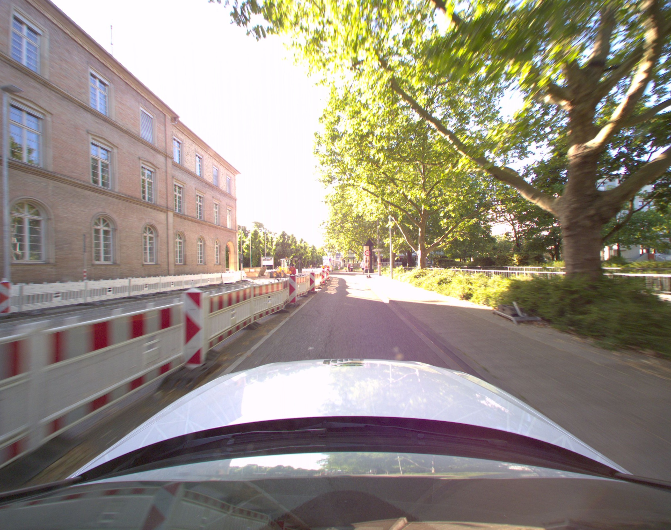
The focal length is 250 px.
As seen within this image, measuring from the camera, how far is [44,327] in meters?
7.38

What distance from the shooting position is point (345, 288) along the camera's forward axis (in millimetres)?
17217

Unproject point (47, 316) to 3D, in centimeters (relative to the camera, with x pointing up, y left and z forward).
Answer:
(-187, 1044, 896)

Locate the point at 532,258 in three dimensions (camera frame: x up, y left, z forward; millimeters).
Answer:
(110, -4604, 6024)

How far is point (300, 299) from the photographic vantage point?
1153cm

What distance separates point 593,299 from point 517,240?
60.4ft

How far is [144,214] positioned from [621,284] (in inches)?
887

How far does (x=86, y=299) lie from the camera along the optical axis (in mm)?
11043

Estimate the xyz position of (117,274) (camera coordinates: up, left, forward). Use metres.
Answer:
(-0.64, 13.18, 14.89)

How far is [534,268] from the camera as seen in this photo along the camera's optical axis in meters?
6.09

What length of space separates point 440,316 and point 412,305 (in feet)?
6.28

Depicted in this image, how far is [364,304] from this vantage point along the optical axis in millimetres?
9796

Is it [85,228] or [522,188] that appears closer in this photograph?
[522,188]

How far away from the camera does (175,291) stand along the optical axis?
17.2 meters

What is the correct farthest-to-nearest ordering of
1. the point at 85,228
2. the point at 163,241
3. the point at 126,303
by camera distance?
1. the point at 163,241
2. the point at 85,228
3. the point at 126,303

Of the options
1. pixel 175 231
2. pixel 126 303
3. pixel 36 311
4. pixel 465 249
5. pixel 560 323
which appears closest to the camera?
pixel 560 323

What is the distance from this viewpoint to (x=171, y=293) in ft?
51.6

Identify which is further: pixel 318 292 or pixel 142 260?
pixel 142 260

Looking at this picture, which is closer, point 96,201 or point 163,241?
point 96,201

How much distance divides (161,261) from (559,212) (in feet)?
72.5

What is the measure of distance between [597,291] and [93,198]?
20.7m

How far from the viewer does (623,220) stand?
14.7 meters

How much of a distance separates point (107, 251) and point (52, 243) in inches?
127
